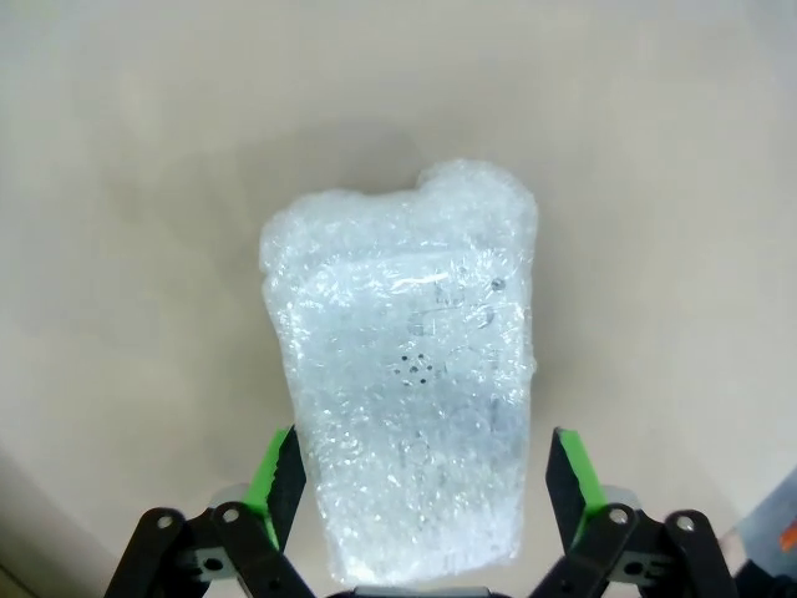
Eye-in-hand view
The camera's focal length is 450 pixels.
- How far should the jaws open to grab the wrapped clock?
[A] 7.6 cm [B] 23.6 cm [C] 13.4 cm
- [A] 7.6 cm
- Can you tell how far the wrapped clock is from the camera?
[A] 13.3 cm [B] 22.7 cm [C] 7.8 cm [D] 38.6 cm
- [A] 13.3 cm
